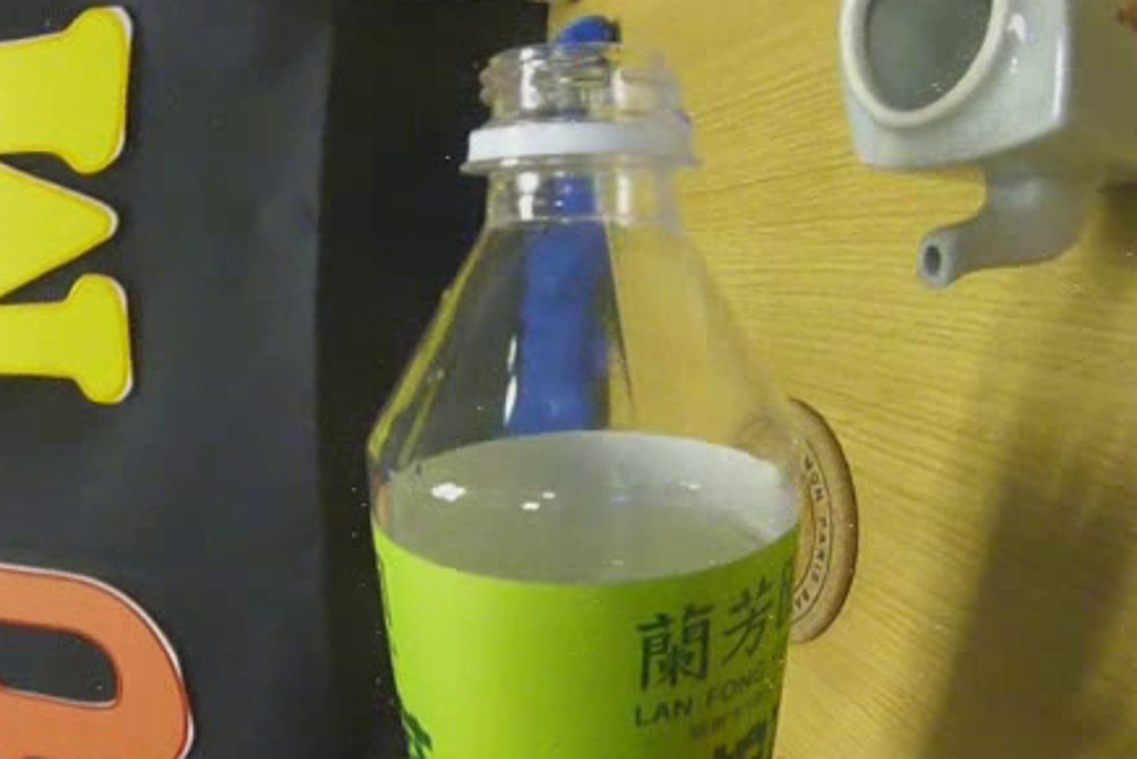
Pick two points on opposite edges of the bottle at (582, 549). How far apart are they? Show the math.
Actual size ≈ 5.1 cm
Endpoints: (385, 577), (795, 521)
Apparent size = sqrt((795 - 385)^2 + (577 - 521)^2) = 414 px
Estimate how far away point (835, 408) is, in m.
0.273
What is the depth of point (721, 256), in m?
0.347
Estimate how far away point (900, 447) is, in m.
0.242
